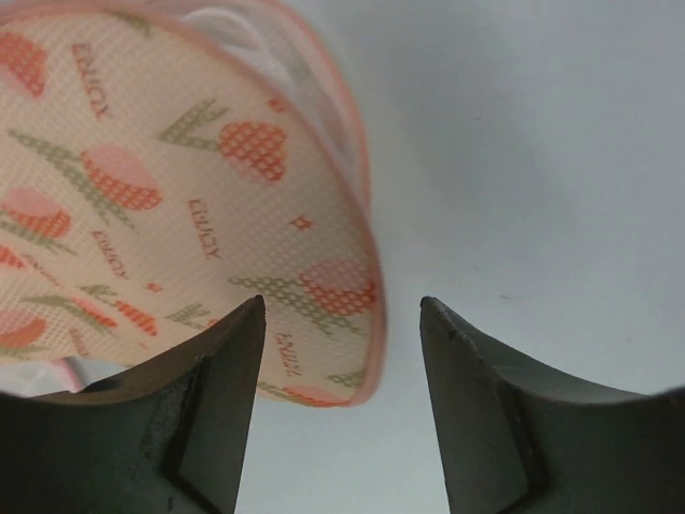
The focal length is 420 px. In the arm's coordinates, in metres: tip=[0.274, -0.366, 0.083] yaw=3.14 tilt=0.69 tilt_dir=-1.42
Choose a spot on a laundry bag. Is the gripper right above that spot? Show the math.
Laundry bag: at (161, 203)
Where the gripper would land: (342, 307)
Error right in the picture ≈ -0.064 m
Error up in the picture ≈ 0.038 m
Picture right, in the arm's axes = (cos(yaw), sin(yaw)) = (cos(3.14), sin(3.14)) = (-1.000, 0.002)
Picture up, in the arm's axes = (-sin(yaw), cos(yaw)) = (-0.002, -1.000)
Move = error right · picture right + error up · picture up = -0.064 · (-1.000, 0.002) + 0.038 · (-0.002, -1.000) = (0.064, -0.038) m
New position = tip + move = (0.274, -0.366) + (0.064, -0.038) = (0.338, -0.404) m
Length of the move = √(0.064² + (-0.038)²) = 0.074 m
Lined up (within 0.02 m)? 0.074 ≥ 0.02, so no
